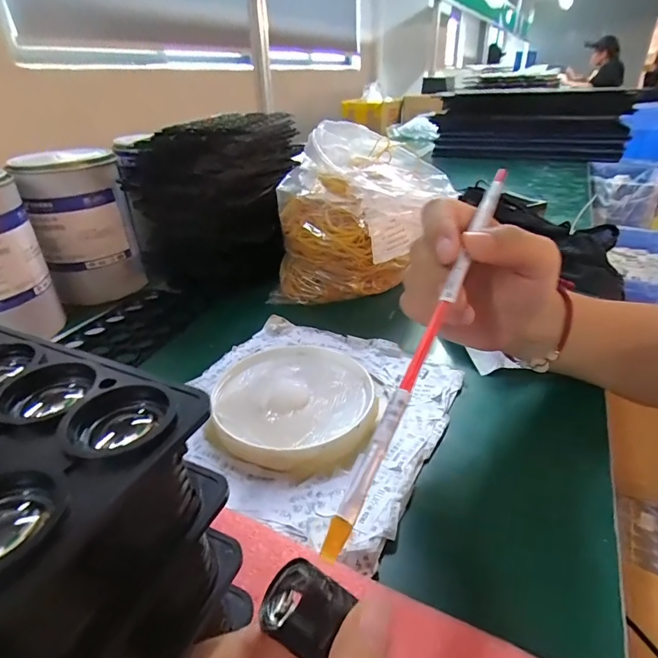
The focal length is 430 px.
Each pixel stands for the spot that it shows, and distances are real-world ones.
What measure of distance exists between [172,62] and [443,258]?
2322mm

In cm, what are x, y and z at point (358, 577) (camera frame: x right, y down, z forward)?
(1.4, 12.1, 21.0)

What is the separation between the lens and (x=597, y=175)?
2.150 metres

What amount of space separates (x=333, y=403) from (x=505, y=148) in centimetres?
112.5

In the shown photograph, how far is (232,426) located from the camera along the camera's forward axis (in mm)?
295

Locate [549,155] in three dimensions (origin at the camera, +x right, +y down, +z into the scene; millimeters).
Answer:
(585, -462, 1142)

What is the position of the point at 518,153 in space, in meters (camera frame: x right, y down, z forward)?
(0.513, -0.475, 1.167)

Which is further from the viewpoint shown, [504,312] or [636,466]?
[636,466]

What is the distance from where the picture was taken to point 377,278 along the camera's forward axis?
1.531 feet

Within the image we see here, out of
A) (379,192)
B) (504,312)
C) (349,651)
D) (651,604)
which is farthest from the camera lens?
(651,604)

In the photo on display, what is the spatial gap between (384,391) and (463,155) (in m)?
1.099

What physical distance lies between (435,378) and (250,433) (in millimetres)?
157

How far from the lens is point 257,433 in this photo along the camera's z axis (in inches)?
11.35

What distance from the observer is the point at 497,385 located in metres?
0.354

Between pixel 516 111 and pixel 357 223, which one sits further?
pixel 516 111

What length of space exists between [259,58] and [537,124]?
0.844 m

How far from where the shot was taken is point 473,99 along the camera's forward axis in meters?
1.204

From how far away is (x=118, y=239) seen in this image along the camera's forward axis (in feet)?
1.597

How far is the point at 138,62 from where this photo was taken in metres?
1.985

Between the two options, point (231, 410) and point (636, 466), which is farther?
point (636, 466)

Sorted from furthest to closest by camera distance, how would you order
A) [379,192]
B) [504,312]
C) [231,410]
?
[379,192], [231,410], [504,312]

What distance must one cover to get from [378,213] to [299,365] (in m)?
0.175

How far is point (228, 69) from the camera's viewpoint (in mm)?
2055
